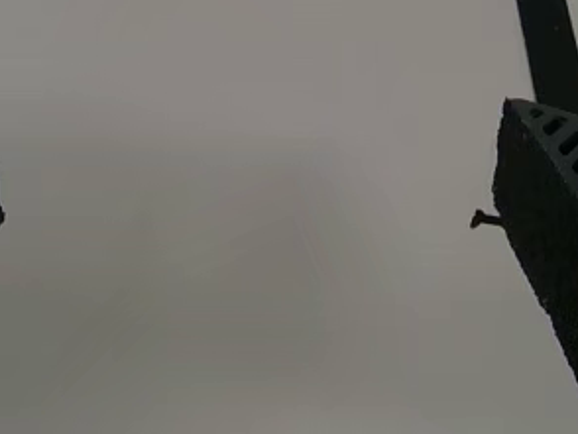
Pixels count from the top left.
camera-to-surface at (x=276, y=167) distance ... 13 inches
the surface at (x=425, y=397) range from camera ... 11 inches
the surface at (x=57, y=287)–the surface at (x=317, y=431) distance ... 4 inches
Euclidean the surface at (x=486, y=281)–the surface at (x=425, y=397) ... 2 inches
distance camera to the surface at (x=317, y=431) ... 11 inches
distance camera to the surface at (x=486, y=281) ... 12 inches
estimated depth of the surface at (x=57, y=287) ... 12 inches
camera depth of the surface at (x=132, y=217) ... 12 inches
